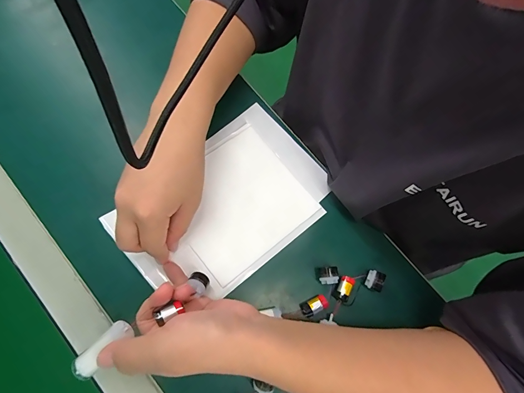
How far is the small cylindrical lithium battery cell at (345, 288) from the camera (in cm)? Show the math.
Endpoints: (349, 276), (338, 300)
True size ≈ 2.9 cm
Apparent size = sqrt((349 - 338)^2 + (300 - 276)^2) = 26 px
Focal length ≈ 320 px
Depth = focal length * true size / apparent size = 320 * 2.9 / 26 = 35.7 cm
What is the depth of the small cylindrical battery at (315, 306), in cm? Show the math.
Endpoints: (301, 313), (327, 299)
True size ≈ 3.1 cm
Apparent size = sqrt((327 - 301)^2 + (313 - 299)^2) = 30 px
Depth = focal length * true size / apparent size = 320 * 3.1 / 30 = 33.1 cm
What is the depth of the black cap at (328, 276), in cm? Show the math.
Endpoints: (315, 275), (339, 275)
True size ≈ 2.7 cm
Apparent size = 339 - 315 = 24 px
Depth = focal length * true size / apparent size = 320 * 2.7 / 24 = 36.0 cm
